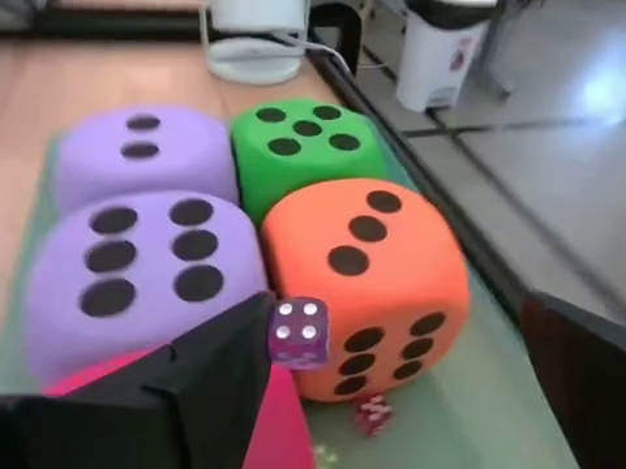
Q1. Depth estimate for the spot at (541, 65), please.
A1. 284.8 cm

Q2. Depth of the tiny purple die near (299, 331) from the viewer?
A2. 10.0 cm

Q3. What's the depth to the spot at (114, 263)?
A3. 15.6 cm

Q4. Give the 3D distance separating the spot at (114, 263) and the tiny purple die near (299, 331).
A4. 8.8 cm

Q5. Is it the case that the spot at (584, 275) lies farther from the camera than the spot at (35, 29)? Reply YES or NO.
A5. YES

